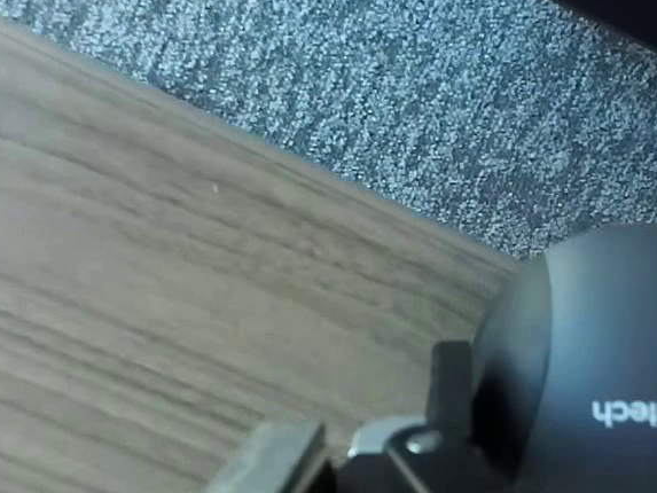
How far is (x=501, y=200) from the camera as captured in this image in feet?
3.019

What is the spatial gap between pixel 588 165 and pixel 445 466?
839mm

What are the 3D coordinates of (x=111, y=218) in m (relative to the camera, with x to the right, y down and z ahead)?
(-0.053, -0.007, 0.225)

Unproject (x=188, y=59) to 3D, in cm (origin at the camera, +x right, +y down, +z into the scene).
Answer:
(-14.8, -20.4, 98.0)

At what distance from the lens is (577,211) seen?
904 millimetres

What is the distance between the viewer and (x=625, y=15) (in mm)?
824

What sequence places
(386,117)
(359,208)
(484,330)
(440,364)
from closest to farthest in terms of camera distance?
(440,364) → (484,330) → (359,208) → (386,117)

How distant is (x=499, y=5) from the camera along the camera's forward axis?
2.979ft

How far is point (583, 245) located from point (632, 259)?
0.011m

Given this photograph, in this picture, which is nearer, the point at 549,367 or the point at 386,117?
the point at 549,367

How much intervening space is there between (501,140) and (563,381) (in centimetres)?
78.9

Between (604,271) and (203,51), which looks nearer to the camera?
(604,271)

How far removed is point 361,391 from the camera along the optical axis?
21.4 centimetres

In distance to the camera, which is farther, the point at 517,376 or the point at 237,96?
the point at 237,96

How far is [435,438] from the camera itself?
120mm

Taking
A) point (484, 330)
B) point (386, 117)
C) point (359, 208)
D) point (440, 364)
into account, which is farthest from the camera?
point (386, 117)

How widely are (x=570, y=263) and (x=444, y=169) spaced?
77.3 cm

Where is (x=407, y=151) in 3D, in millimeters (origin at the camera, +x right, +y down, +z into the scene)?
(88, -105, 938)

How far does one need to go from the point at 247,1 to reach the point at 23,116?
2.530 ft

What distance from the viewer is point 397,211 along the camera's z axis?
21.4cm

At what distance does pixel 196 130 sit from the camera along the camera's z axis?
222 millimetres

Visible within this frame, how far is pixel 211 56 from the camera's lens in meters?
0.975

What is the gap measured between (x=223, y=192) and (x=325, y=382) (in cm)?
5.4
